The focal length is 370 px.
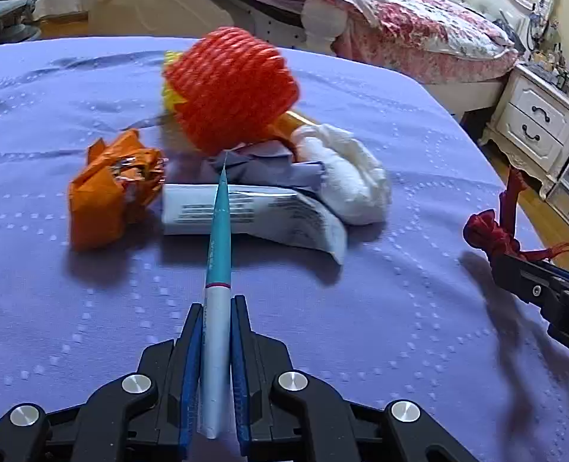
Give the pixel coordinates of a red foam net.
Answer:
(228, 98)

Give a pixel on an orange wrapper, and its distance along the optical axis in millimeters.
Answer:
(110, 193), 142 millimeters

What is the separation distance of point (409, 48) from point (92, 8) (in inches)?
73.19

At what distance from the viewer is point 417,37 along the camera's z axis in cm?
86.0

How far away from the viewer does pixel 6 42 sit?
1.531 meters

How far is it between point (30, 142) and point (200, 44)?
0.137 m

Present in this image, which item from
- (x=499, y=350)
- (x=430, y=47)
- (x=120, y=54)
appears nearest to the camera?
(x=499, y=350)

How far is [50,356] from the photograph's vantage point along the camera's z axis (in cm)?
11.6

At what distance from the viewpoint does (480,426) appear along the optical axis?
0.453 ft

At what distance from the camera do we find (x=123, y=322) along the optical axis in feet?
0.450

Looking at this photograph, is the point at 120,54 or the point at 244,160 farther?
the point at 120,54

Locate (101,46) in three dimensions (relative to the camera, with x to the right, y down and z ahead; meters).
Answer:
(-0.198, -0.212, 0.336)

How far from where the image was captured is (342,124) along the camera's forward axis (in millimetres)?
301

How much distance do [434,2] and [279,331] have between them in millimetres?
2044

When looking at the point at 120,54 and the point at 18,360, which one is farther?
the point at 120,54

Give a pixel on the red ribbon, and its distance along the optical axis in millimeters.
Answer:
(495, 233), 191 millimeters

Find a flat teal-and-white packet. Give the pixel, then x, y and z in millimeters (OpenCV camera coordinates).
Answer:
(219, 252), at (-22, 7, 122)

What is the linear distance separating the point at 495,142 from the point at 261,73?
2142mm

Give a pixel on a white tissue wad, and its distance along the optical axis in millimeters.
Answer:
[353, 179], 198 millimeters

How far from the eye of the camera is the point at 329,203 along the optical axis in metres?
0.202

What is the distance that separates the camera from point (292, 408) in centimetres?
7.4

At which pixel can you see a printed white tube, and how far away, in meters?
(259, 218), 0.171 meters

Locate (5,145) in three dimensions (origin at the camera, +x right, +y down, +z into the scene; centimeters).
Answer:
(-18.9, -6.1, 19.2)
